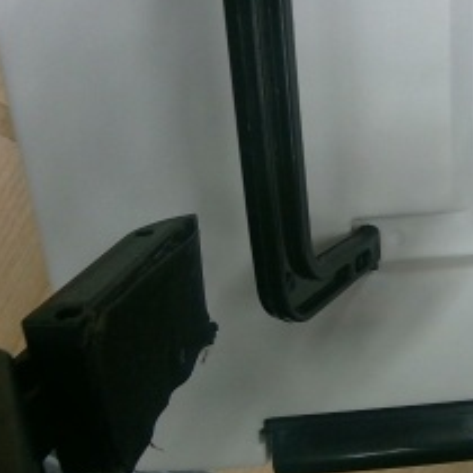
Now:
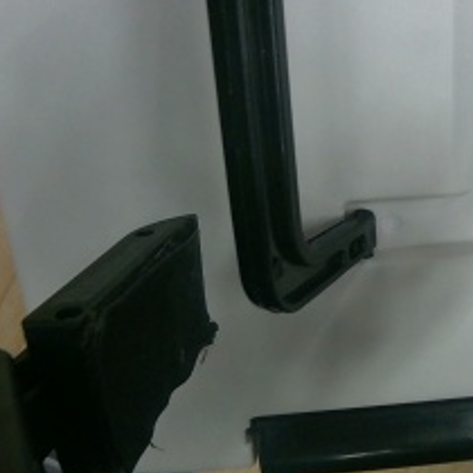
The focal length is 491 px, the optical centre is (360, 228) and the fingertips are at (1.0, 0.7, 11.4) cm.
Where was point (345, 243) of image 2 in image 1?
[351, 257]
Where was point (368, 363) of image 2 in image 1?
[373, 368]
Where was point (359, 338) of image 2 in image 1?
[365, 345]
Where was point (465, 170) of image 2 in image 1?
[462, 188]
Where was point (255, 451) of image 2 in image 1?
[268, 451]
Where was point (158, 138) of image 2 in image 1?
[181, 156]
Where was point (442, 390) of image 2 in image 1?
[443, 393]
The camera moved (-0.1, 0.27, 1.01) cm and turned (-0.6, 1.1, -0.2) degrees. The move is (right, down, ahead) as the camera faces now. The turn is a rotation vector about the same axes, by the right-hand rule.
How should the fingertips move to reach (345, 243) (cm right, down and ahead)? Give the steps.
Match in image 1: (351, 257)
Lens distortion: small
Corrected for the turn = (351, 257) rotated by (0.6, -1.1, 0.2) degrees = (341, 252)
Parallax in y = 252 - 243 = 9 px, too small to triangulate
Depth by eye: about 11.4 cm
Right of the camera = (x - centre x) * depth / focal length = (345 - 360) * 11.4 / 491 = -0.3 cm
Down from the camera = (y - centre y) * depth / focal length = (243 - 228) * 11.4 / 491 = 0.3 cm
From the fingertips = (right, down, depth) - fingertips = (-0.3, 0.3, 11.4) - (1.0, 0.7, 11.4) = (-1.3, -0.4, 0.0) cm
Would the fingertips close on that exact spot? yes
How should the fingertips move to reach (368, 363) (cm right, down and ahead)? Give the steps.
Match in image 1: (373, 368)
Lens distortion: small
Corrected for the turn = (373, 368) rotated by (0.6, -1.1, 0.2) degrees = (363, 362)
Parallax in x = 363 - 368 = -5 px, too small to triangulate
Depth by eye: about 14.2 cm
Right of the camera = (x - centre x) * depth / focal length = (368 - 360) * 14.2 / 491 = 0.2 cm
Down from the camera = (y - centre y) * depth / focal length = (363 - 228) * 14.2 / 491 = 3.9 cm
From the fingertips = (right, down, depth) - fingertips = (0.2, 3.9, 14.2) - (1.0, 0.7, 11.4) = (-0.8, 3.2, 2.8) cm
Would the fingertips close on that exact spot? no
